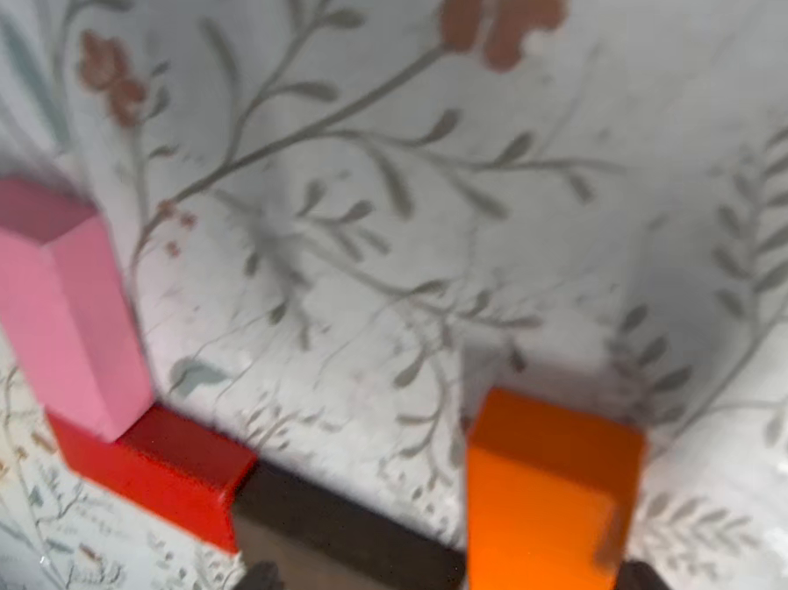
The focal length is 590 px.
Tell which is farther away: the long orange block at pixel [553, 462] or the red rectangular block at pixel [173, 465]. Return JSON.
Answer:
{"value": "red rectangular block"}
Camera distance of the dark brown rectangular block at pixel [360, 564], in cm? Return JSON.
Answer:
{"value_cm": 14.3}
